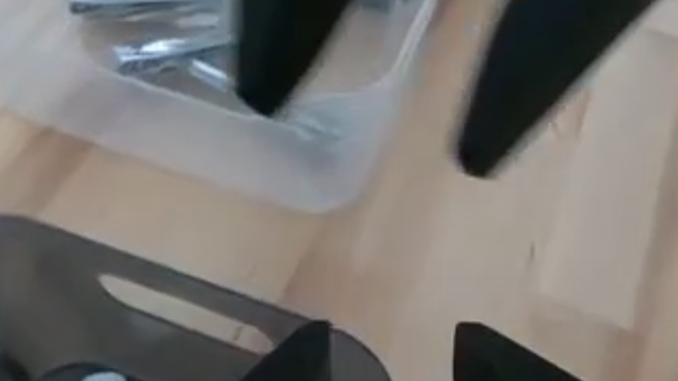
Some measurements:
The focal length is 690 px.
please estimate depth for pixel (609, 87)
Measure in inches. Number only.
14.1
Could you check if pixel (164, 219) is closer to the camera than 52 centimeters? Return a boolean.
True
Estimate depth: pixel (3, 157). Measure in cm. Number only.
30.6
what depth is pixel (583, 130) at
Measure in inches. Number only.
13.4
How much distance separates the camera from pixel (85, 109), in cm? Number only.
29.3
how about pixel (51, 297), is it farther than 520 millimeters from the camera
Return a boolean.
False
